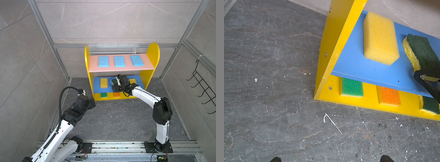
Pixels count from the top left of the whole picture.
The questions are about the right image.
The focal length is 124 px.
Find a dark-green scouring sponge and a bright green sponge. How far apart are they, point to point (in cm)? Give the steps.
Dark-green scouring sponge: pixel (430, 106), depth ~ 43.0 cm
Bright green sponge: pixel (351, 87), depth ~ 36.4 cm
Gap across the image ~ 29.0 cm
Depth gap = 43.0 - 36.4 = 6.6 cm
Total distance = sqrt(gap across the image**2 + depth gap**2) = sqrt(29.0**2 + 6.6**2) = 29.7 cm
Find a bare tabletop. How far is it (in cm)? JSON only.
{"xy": [250, 103], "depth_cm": 30.2}
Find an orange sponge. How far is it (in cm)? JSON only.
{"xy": [390, 96], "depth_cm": 39.4}
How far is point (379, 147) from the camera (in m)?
0.355
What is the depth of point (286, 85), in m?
0.345
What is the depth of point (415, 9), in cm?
46.4
